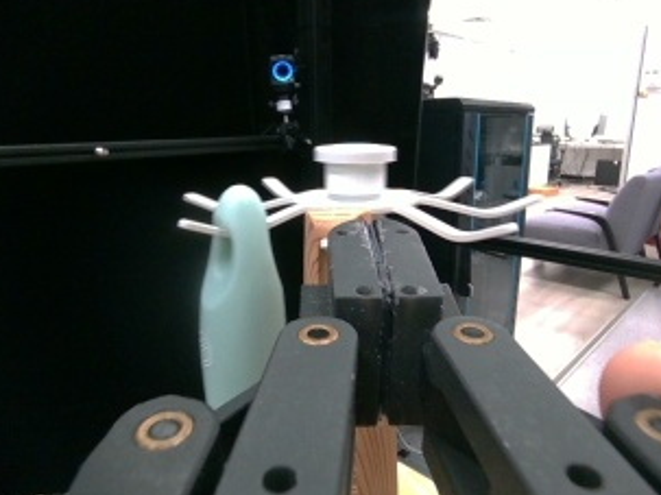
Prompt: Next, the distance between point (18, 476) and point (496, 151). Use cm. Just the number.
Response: 165.0

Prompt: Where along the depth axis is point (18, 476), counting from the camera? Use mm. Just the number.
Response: 1120

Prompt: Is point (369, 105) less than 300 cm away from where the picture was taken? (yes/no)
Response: Yes

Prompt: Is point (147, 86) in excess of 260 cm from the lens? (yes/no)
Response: No

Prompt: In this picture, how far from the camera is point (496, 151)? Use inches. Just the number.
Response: 64.2

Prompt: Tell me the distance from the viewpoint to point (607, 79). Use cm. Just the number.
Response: 378.9

